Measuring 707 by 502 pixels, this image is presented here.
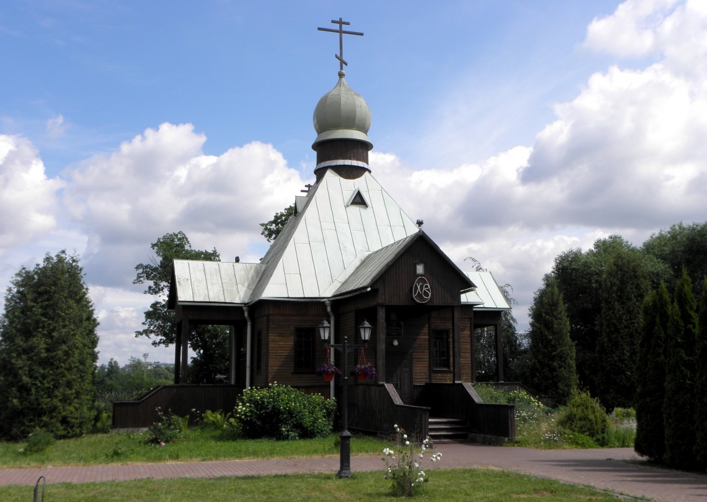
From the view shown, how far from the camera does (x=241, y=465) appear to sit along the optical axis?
43.5 ft

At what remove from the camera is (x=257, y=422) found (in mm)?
17391

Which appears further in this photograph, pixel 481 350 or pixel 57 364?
pixel 481 350

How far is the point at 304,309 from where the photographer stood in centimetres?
2091

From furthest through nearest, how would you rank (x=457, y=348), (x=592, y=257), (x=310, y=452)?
(x=592, y=257) > (x=457, y=348) > (x=310, y=452)

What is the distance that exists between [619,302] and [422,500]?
2161 centimetres

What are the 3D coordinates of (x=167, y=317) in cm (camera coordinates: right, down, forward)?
(-941, 339, 3419)

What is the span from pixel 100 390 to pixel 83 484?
2264cm

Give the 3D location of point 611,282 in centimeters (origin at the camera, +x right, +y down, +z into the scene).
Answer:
(1092, 134, 2859)

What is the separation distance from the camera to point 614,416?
66.1ft

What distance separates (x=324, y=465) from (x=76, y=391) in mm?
10093

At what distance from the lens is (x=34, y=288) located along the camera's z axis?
788 inches

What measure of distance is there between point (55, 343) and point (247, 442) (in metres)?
6.83

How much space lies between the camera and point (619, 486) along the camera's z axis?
1015 centimetres

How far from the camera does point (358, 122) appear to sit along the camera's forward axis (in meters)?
26.0

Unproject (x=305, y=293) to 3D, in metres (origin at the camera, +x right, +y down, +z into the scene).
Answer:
(-1.48, 1.32, 20.88)

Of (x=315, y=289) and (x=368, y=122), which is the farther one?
(x=368, y=122)

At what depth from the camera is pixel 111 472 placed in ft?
41.0

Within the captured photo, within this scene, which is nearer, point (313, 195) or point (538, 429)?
point (538, 429)

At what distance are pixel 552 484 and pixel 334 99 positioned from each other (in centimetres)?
1871

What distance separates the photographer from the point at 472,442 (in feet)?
55.4

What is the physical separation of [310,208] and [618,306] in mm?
13821

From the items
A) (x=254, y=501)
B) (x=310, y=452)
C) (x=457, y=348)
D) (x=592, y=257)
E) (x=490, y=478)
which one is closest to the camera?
(x=254, y=501)
